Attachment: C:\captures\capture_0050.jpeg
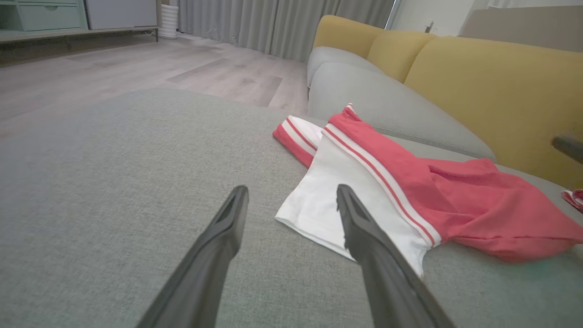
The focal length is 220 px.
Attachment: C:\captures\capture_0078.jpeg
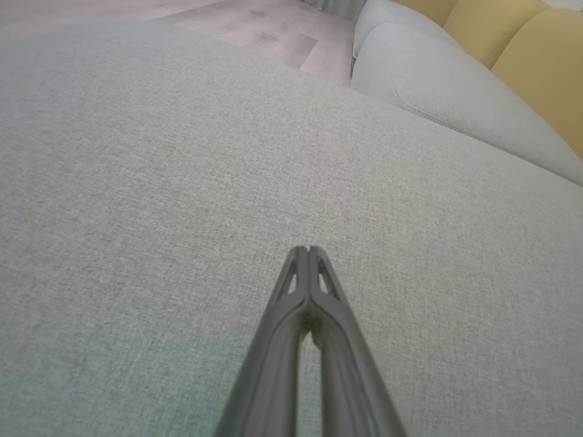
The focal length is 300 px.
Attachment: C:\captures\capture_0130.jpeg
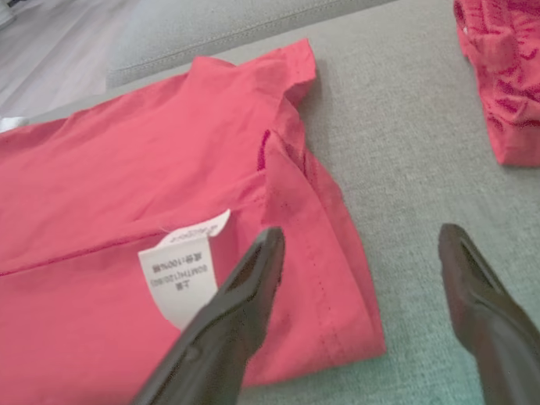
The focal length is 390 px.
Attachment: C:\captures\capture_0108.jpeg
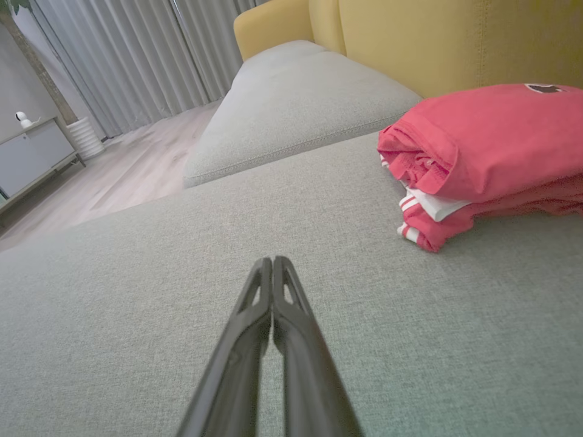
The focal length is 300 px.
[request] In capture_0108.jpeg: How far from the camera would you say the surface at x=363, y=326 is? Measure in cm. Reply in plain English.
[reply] Roughly 18.4 centimeters.
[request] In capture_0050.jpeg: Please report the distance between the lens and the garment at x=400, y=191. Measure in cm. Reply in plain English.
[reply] The depth is 22.6 centimeters.
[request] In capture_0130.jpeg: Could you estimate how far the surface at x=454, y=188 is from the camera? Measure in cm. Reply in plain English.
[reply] Looks like 15.6 centimeters.
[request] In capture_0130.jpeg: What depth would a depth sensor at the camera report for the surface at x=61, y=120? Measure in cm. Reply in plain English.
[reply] I'd say 32.3 centimeters.
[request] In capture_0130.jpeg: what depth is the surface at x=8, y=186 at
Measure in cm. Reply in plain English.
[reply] The depth is 28.0 centimeters.
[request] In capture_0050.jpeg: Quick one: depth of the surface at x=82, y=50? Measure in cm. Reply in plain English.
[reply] 164.3 centimeters.
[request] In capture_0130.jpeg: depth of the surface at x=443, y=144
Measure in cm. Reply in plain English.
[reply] Looks like 17.5 centimeters.
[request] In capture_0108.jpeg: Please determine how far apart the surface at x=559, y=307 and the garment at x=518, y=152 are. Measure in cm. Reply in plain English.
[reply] It comes to 9.3 centimeters.
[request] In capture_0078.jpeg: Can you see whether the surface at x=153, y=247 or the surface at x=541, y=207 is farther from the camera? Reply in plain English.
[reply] The surface at x=541, y=207, by depth.
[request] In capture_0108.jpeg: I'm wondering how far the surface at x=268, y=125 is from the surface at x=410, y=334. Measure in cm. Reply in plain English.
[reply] approx 57.9 centimeters
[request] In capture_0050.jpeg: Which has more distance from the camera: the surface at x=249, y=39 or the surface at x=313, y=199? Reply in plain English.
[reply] The surface at x=249, y=39 is further.
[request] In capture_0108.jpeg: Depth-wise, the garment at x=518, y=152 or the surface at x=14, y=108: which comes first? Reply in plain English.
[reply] The garment at x=518, y=152 is closer.
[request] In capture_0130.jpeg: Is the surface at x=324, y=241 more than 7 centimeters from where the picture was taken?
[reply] Yes.
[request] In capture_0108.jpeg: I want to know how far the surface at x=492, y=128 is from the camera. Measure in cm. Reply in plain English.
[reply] Depth: 22.1 centimeters.
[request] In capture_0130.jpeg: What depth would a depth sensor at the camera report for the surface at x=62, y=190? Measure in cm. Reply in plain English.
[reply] It's roughly 25.4 centimeters from the lens.
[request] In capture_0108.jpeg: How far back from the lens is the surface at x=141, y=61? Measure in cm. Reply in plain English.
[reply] Roughly 332.0 centimeters.
